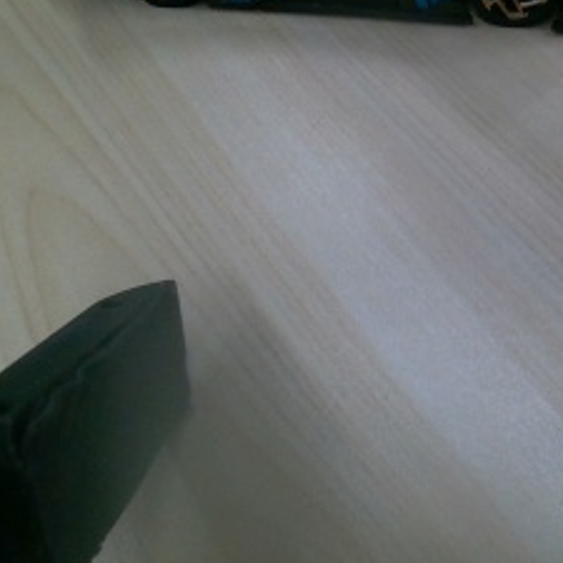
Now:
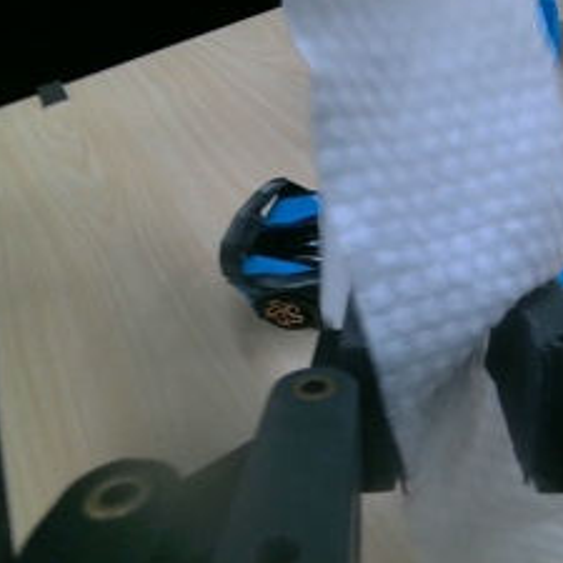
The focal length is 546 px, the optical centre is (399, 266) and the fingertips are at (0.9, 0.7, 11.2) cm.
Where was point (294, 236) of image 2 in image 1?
out of view
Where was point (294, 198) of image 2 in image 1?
out of view
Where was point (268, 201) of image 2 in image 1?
out of view
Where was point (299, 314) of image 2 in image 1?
out of view
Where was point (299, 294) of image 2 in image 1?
out of view
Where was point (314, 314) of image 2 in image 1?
out of view
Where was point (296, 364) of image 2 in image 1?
[182, 69]
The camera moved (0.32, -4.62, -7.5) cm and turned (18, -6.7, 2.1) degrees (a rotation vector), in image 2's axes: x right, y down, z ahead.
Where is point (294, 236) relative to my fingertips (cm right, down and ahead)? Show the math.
Match in image 1: out of view, so can't triangulate
Estimated depth ≈ 24.1 cm
Right of the camera = (x − centre x) × depth / focal length = (294 − 399) × 24.1 / 546 = -4.6 cm
Down from the camera = (y − centre y) × depth / focal length = (236 − 266) × 24.1 / 546 = -1.3 cm
Offset = (right, down, depth) − fingertips = (-4.6, -1.3, 24.1) − (0.9, 0.7, 11.2) = (-5.5, -2.0, 12.9) cm
Is that point where the fingertips would close? no
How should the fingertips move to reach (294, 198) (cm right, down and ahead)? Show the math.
Match in image 1: out of view, so can't triangulate
Estimated depth ≈ 26.1 cm
Right of the camera = (x − centre x) × depth / focal length = (294 − 399) × 26.1 / 546 = -5.0 cm
Down from the camera = (y − centre y) × depth / focal length = (198 − 266) × 26.1 / 546 = -3.3 cm
Offset = (right, down, depth) − fingertips = (-5.0, -3.3, 26.1) − (0.9, 0.7, 11.2) = (-5.9, -4.0, 14.9) cm
Is that point where the fingertips would close? no
